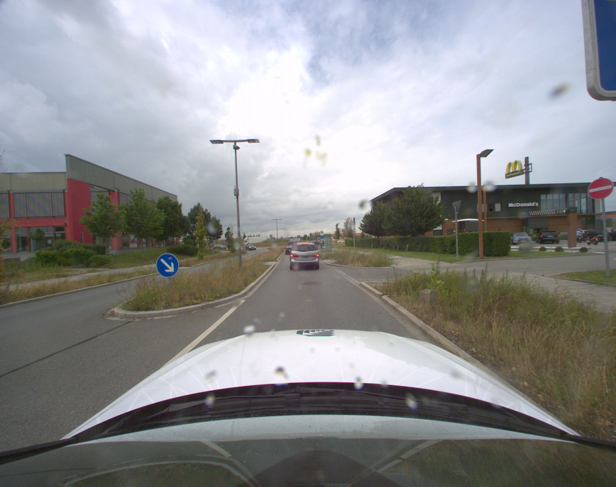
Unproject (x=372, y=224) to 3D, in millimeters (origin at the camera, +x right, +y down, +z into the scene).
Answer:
(8221, -2365, 31696)

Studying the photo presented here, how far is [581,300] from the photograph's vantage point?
15.8 ft

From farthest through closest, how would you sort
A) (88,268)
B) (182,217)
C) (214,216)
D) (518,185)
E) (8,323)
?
(214,216) → (518,185) → (182,217) → (88,268) → (8,323)

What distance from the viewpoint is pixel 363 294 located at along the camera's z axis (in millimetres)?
6780

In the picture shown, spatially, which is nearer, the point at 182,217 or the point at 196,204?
the point at 182,217

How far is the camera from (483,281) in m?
5.46

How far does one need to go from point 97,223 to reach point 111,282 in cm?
1338

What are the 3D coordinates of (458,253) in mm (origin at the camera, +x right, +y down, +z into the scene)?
(10502, 793, 16525)

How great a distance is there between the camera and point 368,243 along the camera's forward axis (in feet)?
117

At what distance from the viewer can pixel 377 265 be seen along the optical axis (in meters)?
13.5

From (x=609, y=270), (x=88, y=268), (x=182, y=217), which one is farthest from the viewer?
(x=182, y=217)

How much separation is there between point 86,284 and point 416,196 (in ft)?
80.0

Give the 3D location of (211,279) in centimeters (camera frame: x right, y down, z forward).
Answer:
(-352, 127, 804)

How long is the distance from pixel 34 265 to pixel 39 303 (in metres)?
15.1

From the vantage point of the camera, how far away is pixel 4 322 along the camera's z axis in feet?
17.6

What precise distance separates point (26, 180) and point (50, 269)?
2603cm

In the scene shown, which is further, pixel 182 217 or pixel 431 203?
pixel 182 217

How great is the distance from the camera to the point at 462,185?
3748cm

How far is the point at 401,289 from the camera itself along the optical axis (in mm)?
6754

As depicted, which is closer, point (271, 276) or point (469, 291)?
point (469, 291)

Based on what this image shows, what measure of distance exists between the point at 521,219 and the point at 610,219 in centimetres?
1890

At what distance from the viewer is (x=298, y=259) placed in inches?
505

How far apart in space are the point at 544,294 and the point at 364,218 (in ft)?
99.3
